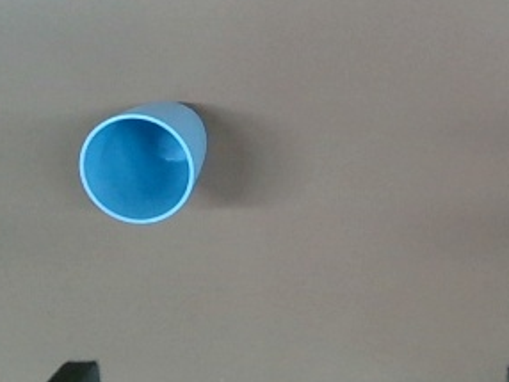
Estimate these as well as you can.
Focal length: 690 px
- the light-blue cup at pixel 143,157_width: 83 millimetres
